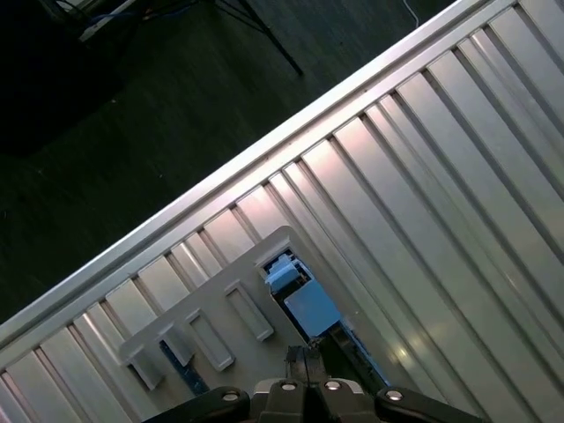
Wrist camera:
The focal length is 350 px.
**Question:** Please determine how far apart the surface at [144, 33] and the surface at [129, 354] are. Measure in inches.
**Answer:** 47.2 in

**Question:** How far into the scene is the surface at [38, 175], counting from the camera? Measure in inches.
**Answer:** 45.6 in

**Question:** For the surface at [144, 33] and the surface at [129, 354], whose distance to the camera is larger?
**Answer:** the surface at [144, 33]

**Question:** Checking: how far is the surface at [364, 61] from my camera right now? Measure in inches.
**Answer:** 47.3 in

